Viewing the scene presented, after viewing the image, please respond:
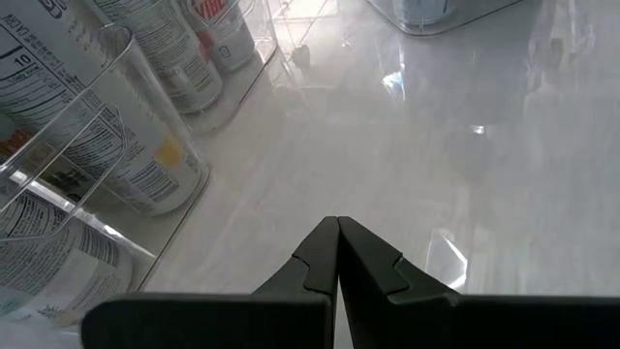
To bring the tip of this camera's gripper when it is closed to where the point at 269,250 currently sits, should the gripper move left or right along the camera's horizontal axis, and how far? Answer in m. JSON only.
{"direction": "left", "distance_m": 0.036}

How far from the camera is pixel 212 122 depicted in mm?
280

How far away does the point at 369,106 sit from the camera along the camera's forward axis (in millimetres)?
245

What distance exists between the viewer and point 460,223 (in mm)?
172

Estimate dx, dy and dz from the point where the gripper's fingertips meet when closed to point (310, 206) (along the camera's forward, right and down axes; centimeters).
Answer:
(9.4, -1.1, 0.0)

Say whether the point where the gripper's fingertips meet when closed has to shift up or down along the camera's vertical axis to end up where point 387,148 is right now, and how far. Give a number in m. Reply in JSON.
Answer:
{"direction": "up", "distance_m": 0.039}

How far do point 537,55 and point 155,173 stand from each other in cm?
28.3

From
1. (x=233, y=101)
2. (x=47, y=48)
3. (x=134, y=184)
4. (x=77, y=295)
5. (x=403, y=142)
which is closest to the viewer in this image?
(x=47, y=48)

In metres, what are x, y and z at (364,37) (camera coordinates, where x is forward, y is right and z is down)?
(0.302, 0.051, -0.135)

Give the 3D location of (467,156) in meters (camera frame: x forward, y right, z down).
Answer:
(0.196, 0.097, -0.013)

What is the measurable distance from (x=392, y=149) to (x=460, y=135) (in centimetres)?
4.5

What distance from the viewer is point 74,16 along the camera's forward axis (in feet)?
0.492

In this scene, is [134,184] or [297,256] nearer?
[297,256]

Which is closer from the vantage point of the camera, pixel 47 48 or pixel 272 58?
pixel 47 48

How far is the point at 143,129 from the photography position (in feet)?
0.598

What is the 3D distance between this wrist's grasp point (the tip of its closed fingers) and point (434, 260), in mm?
81

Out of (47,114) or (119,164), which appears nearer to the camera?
(47,114)

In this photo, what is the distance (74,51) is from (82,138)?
0.041 metres

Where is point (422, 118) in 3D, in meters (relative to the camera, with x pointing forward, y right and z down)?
(0.224, 0.079, -0.042)

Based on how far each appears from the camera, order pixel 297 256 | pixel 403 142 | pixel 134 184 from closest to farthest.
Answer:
1. pixel 297 256
2. pixel 134 184
3. pixel 403 142

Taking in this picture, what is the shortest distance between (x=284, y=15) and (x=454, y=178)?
291mm

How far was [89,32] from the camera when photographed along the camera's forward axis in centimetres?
15.7

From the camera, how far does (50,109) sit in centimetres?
14.8

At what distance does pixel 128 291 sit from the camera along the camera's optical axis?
0.200 meters

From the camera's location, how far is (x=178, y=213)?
0.748ft

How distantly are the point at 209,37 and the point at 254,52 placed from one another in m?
0.063

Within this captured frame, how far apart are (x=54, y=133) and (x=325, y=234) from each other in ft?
0.467
